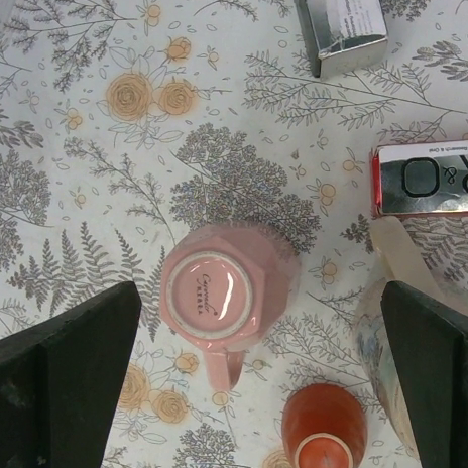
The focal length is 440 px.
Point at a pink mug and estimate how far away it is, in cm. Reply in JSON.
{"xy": [230, 280], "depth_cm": 23.2}
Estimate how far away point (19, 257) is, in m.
0.372
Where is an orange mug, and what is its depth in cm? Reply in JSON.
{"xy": [325, 430], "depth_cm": 28.4}
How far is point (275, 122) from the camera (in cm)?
33.8
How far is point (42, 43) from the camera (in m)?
0.366
